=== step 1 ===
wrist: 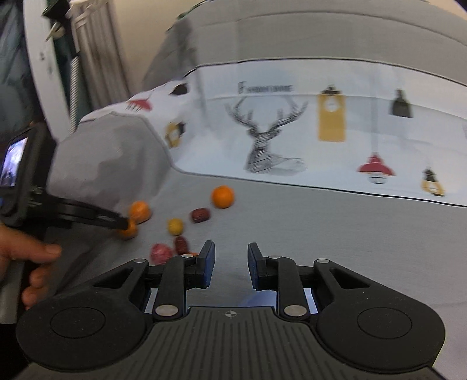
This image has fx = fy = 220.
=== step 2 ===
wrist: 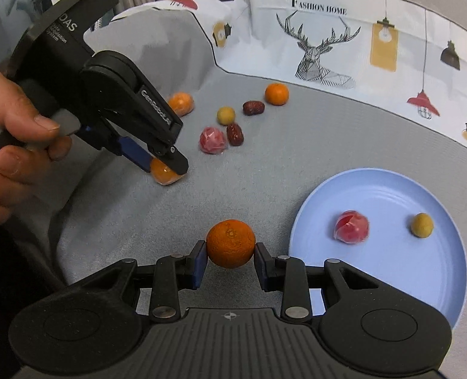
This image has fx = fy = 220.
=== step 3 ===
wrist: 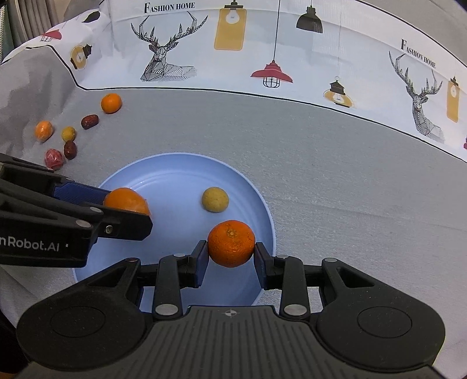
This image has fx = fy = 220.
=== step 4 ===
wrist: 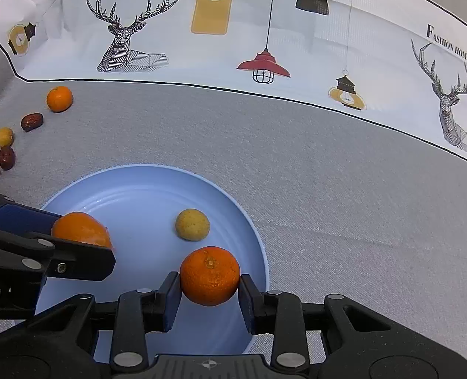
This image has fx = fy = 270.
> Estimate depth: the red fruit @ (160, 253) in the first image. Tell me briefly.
Depth: 27.6 cm.
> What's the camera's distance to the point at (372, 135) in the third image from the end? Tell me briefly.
Roughly 28.0 cm.
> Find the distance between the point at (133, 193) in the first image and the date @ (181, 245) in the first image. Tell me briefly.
roughly 16.5 cm
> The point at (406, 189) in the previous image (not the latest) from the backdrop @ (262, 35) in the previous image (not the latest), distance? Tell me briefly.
It's about 39.6 cm.
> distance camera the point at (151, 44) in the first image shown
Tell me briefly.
71.6 cm.
